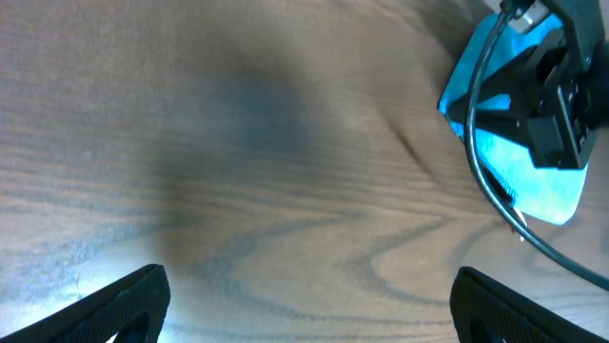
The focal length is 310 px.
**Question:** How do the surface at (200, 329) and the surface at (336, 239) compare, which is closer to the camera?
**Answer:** The surface at (200, 329)

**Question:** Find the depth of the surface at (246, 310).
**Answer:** 205 mm

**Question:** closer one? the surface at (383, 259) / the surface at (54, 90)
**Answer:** The surface at (54, 90)

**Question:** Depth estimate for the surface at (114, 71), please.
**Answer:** 195 mm

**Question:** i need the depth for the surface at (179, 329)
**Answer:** 188 mm

